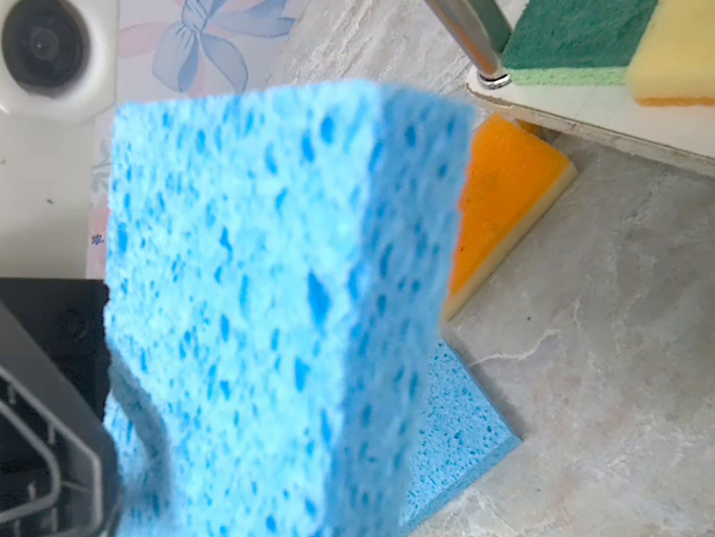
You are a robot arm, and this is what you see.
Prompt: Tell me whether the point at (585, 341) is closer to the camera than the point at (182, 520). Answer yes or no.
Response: no

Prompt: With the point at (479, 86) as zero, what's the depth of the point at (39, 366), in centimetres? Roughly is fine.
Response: -29 centimeters

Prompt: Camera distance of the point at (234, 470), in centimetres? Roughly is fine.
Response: 8 centimeters

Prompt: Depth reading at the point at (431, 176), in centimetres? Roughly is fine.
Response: 7 centimeters

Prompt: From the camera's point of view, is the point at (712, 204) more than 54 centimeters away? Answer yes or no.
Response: no

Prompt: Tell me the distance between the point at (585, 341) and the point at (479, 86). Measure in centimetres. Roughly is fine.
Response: 15 centimeters

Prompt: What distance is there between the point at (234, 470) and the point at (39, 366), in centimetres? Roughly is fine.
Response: 5 centimeters

